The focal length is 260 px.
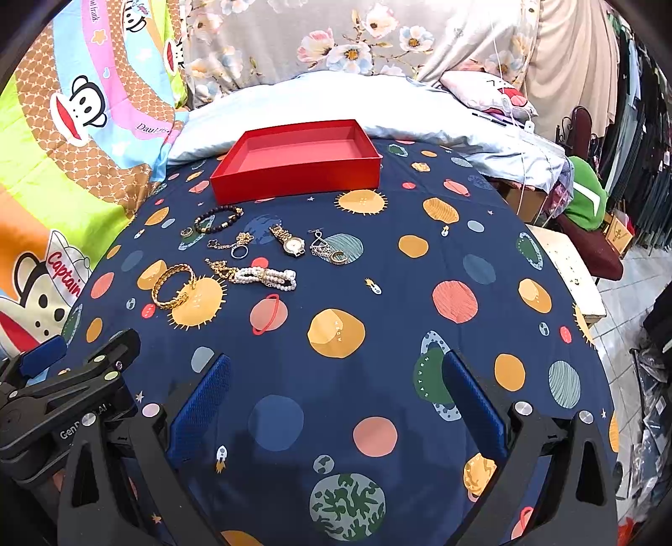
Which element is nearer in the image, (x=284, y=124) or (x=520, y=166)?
(x=284, y=124)

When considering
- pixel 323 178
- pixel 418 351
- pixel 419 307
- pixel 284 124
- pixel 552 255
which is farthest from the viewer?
pixel 552 255

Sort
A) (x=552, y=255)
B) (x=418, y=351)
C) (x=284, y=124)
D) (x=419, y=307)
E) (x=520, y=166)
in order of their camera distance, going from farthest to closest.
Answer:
(x=552, y=255) > (x=520, y=166) > (x=284, y=124) > (x=419, y=307) > (x=418, y=351)

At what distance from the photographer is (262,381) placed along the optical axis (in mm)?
184

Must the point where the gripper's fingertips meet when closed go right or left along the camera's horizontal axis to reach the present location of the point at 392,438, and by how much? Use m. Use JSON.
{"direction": "right", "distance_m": 0.036}

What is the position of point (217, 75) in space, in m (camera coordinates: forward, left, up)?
(0.864, 0.583, 1.009)

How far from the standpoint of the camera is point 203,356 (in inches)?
7.70

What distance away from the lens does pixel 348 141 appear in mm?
494

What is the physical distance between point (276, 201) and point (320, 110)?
1.435ft

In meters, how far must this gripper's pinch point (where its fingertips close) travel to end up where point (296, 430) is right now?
0.08

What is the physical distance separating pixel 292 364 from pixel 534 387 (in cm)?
20.7

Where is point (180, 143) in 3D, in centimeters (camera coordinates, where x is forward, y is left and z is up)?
(50.3, 39.7, 35.2)

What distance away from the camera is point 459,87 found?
0.81m

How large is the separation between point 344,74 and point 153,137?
3.016ft

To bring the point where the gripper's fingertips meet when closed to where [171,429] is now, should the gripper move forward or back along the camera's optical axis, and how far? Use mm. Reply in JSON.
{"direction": "back", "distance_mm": 70}

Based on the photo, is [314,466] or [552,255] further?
[552,255]

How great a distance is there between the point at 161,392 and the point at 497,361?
287 mm

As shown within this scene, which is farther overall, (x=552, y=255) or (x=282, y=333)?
(x=552, y=255)

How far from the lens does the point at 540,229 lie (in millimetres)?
701

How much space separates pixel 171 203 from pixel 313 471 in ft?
1.48

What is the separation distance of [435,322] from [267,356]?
143 mm

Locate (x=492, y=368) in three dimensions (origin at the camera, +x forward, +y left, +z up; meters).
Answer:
(0.179, -0.128, -0.071)

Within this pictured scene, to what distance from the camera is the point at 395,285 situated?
0.24m

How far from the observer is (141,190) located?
40.2 cm

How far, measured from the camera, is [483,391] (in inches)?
3.00

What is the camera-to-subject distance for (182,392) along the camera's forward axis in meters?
0.08

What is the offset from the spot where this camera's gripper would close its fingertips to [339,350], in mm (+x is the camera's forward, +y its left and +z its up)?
(70, -1, -17)
